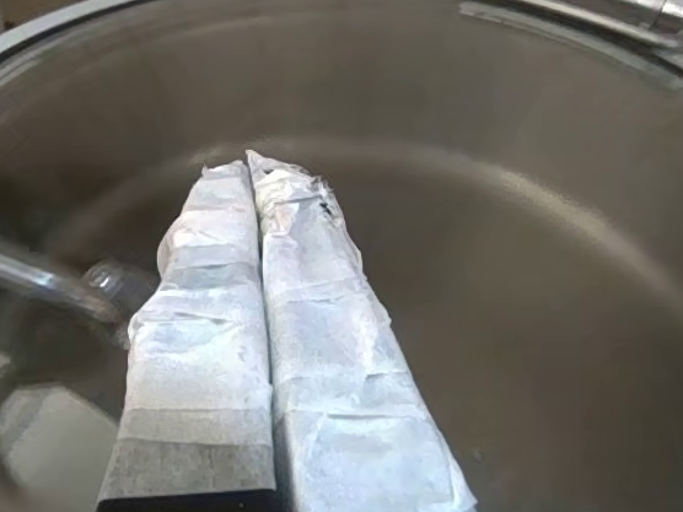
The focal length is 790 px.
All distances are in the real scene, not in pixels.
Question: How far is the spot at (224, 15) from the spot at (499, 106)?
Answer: Best guess: 0.132 m.

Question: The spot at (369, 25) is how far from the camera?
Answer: It's about 0.374 m away.

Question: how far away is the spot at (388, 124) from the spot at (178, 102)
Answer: roughly 0.101 m

